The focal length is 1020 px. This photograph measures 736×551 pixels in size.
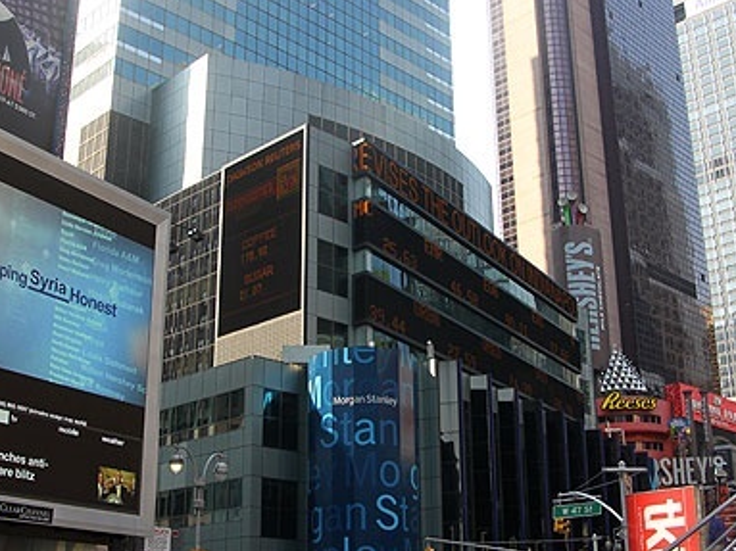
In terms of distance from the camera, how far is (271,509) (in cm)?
5657

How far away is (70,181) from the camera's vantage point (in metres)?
34.6

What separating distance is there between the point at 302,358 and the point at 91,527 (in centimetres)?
2837

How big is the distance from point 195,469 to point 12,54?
27236 mm

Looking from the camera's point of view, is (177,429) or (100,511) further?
(177,429)

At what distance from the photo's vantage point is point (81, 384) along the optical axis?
32.8 metres

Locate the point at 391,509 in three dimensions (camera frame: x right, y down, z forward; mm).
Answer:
(1257, 12773, 55180)

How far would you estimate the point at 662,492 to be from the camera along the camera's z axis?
2314cm

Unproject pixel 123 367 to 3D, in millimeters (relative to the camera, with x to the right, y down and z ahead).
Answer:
(-8292, 3144, 34734)

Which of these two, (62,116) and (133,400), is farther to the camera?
(62,116)

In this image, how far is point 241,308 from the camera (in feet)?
218

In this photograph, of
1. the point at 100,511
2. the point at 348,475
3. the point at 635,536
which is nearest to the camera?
the point at 635,536

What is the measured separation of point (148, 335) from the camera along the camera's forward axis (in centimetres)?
3621

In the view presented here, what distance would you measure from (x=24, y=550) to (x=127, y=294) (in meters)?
9.06

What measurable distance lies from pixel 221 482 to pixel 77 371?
26.5m

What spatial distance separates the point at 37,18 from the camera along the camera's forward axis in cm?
4164

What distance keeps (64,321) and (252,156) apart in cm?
3697

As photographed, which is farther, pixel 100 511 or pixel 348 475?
pixel 348 475

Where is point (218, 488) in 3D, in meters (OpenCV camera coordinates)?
(-8.54, 12.17, 58.00)

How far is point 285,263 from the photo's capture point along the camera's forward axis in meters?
63.5

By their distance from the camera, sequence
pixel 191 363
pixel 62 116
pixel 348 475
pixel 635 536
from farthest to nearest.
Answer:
pixel 191 363, pixel 348 475, pixel 62 116, pixel 635 536

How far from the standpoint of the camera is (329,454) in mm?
56428

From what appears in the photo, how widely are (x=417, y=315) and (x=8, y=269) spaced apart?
39.7 m
